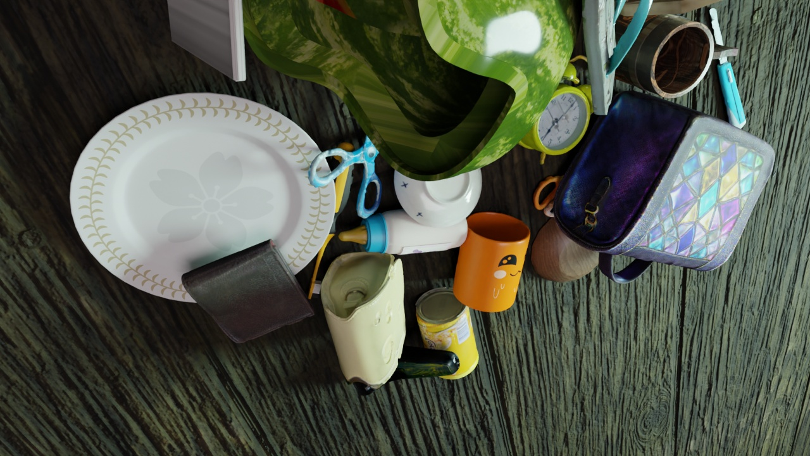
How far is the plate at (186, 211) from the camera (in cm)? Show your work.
Edge pixels: (69, 197), (335, 197)
Real size across the view ≈ 26.0 cm
Apparent size = 335 - 69 = 266 px
Focal length ≈ 580 px
Distance = focal length × real size / apparent size = 580 × 26.0 / 266 = 56.7 cm
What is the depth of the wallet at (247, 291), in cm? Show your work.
Edge pixels: (204, 310), (294, 275)
Real size across the view ≈ 10.3 cm
Apparent size = √((294 - 204)² + (310 - 275)²) = 97 px
Distance = focal length × real size / apparent size = 580 × 10.3 / 97 = 61.6 cm
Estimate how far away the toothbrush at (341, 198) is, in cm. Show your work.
Edge pixels: (342, 142), (311, 297)
Real size across the view ≈ 17.2 cm
Apparent size = √((342 - 311)² + (297 - 142)²) = 158 px
Distance = focal length × real size / apparent size = 580 × 17.2 / 158 = 63.1 cm
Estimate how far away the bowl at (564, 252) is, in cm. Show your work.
Edge pixels: (538, 232), (590, 272)
Real size across the view ≈ 8.7 cm
Apparent size = √((590 - 538)² + (272 - 232)²) = 66 px
Distance = focal length × real size / apparent size = 580 × 8.7 / 66 = 76.5 cm
